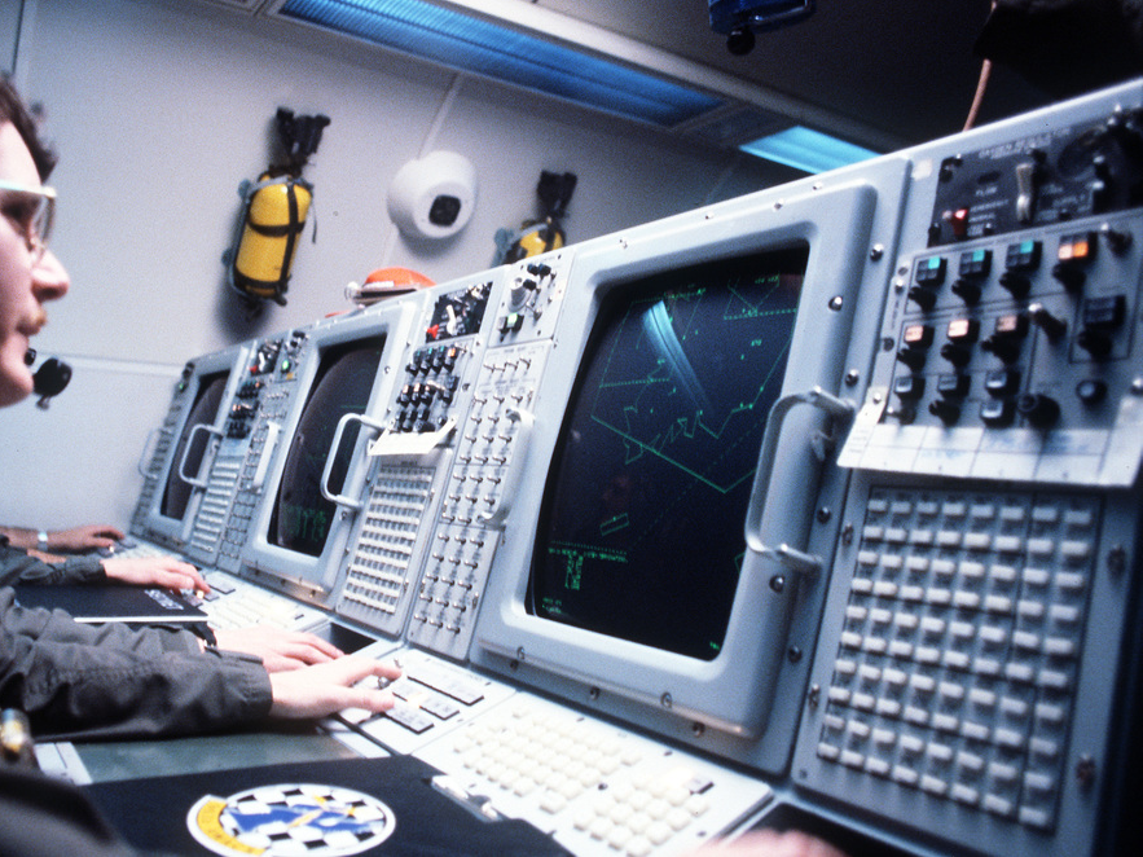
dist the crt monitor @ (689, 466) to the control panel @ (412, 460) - 54.1 cm.
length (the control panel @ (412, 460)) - 52.7 cm.
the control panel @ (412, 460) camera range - 159.8 cm.
